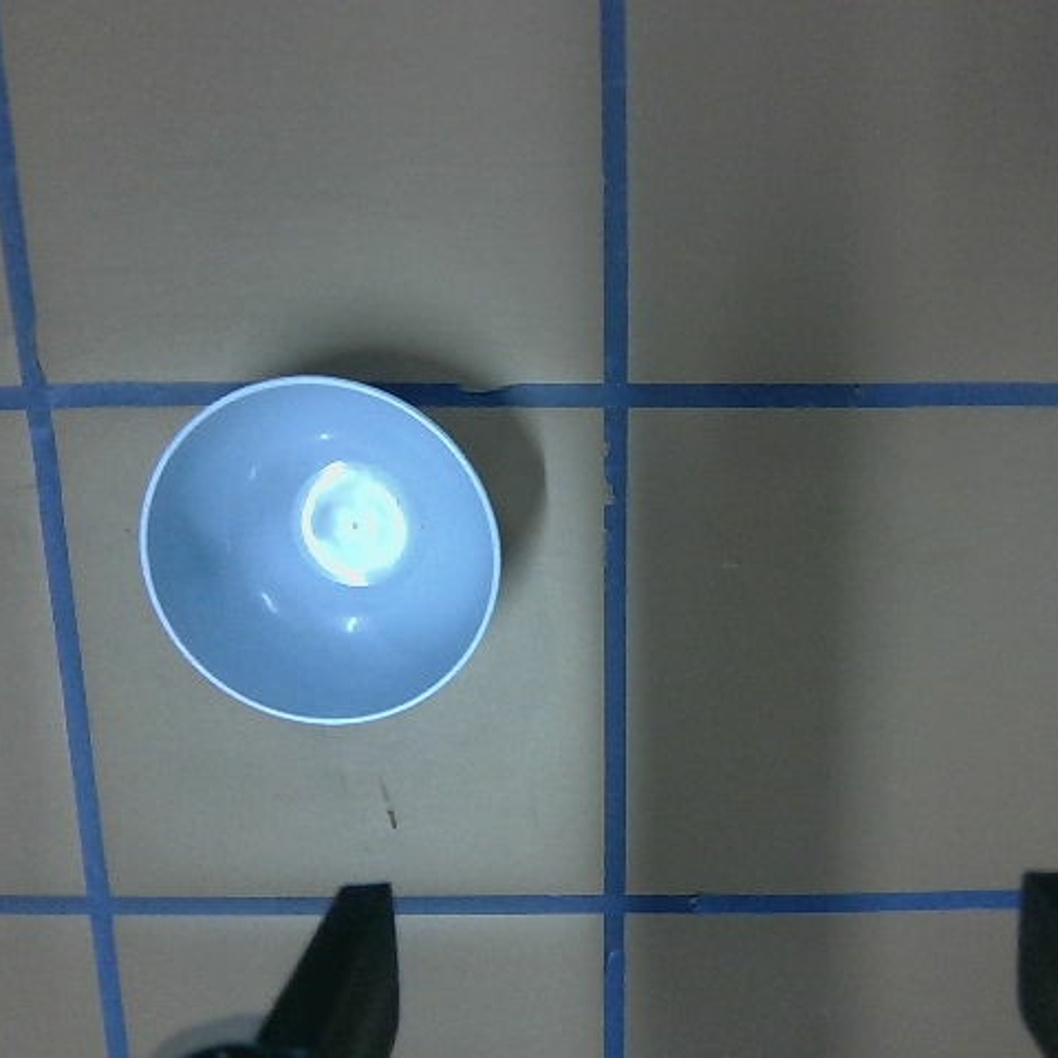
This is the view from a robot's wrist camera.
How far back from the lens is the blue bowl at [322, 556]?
17 inches
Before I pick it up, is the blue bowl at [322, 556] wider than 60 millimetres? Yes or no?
Yes
